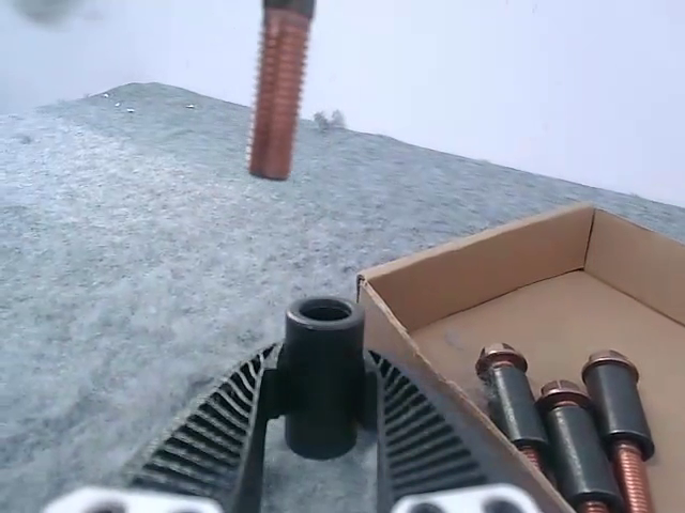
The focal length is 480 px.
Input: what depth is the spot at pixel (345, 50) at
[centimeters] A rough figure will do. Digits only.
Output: 48
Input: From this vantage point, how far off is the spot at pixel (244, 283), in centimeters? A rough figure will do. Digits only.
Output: 27
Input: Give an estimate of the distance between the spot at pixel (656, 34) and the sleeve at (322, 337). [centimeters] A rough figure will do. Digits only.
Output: 35
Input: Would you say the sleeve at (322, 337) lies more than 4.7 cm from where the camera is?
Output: Yes.
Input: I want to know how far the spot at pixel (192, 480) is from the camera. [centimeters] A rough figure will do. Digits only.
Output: 8
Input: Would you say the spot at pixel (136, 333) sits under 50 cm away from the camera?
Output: Yes.
